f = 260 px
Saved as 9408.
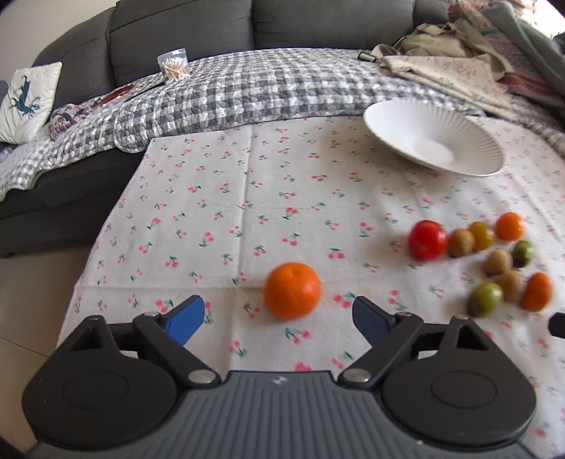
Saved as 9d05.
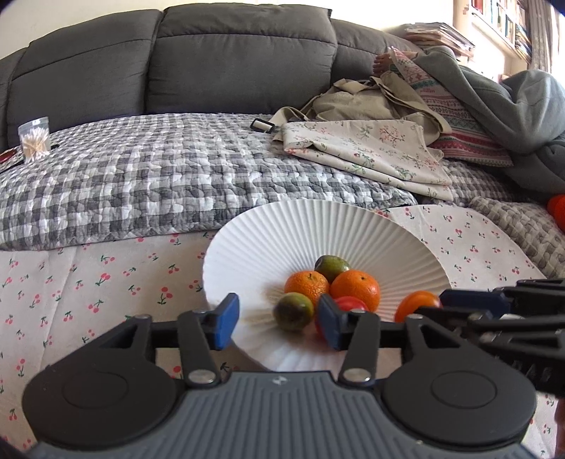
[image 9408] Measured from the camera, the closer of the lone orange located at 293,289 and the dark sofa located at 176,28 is the lone orange.
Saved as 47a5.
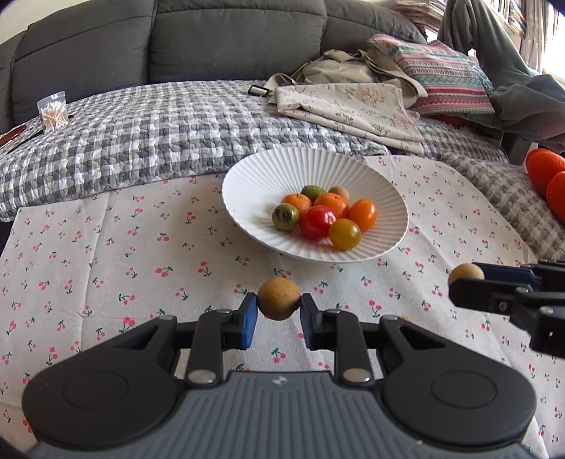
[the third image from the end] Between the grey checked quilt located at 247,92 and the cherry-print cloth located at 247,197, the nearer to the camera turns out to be the cherry-print cloth.
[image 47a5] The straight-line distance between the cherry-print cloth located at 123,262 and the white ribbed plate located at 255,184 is 18 centimeters.
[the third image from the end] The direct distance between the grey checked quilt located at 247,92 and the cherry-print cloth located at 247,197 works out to 23 centimeters.
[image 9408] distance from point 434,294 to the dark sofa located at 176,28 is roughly 104 centimeters
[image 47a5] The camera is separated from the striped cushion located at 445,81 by 51 centimeters.
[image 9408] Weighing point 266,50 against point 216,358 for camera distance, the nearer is point 216,358.
